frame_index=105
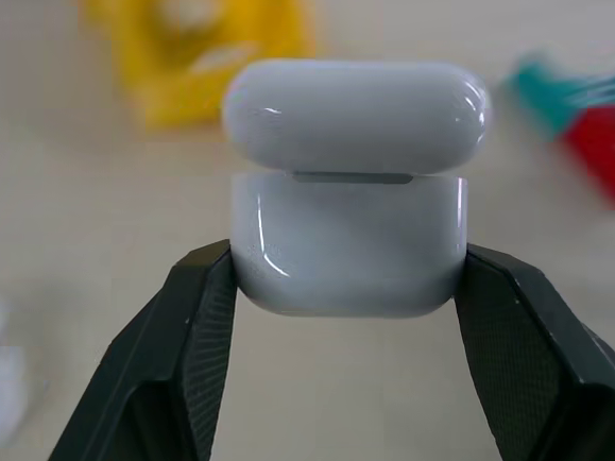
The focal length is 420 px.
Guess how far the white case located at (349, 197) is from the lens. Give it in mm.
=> 87 millimetres
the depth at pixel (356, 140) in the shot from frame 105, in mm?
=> 77 millimetres
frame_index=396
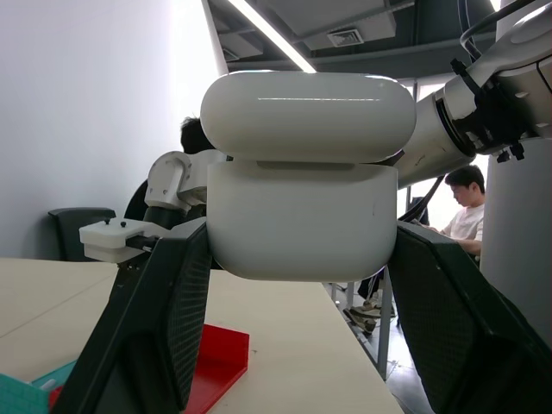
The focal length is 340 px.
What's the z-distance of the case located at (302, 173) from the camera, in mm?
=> 87 millimetres
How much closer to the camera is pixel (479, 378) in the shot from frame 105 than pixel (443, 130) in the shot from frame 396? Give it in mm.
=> 189 millimetres
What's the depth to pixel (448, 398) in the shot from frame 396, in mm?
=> 66 millimetres
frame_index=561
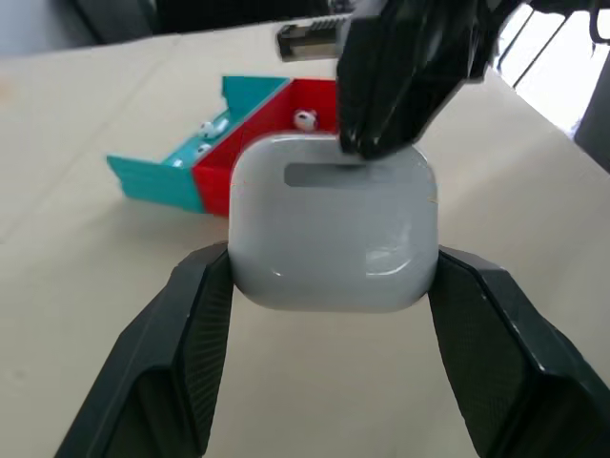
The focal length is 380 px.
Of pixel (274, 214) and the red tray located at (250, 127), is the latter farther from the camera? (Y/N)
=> Y
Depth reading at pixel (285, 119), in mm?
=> 375 millimetres
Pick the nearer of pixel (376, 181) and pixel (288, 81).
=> Pixel (376, 181)
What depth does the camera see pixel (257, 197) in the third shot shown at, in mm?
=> 91 millimetres
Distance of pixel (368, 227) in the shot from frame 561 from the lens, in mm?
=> 88 millimetres
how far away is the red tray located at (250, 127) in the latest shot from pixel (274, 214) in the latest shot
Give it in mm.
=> 259 millimetres
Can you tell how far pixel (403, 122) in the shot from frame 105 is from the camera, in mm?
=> 75 millimetres
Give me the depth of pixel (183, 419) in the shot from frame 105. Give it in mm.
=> 61 millimetres
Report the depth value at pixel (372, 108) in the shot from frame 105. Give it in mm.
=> 75 millimetres
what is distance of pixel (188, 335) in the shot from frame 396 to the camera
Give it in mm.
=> 71 millimetres
